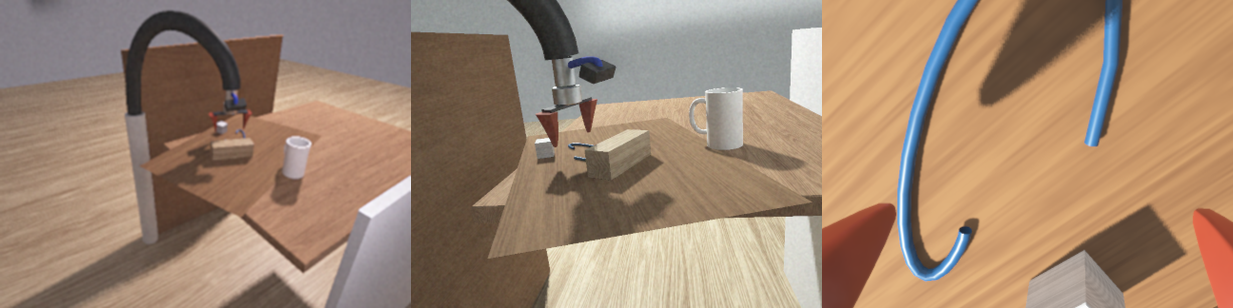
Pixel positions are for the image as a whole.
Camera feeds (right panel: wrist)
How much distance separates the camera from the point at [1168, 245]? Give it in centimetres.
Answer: Estimated at 18.6 centimetres.
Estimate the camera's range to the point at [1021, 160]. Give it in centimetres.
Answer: Close to 17.5 centimetres.
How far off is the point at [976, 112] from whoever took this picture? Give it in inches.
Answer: Roughly 6.6 inches from the viewpoint.
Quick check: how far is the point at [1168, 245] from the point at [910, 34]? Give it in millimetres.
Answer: Around 146 millimetres.
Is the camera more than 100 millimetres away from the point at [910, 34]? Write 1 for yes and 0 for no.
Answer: 1
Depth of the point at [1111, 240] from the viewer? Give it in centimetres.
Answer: Close to 18.8 centimetres.
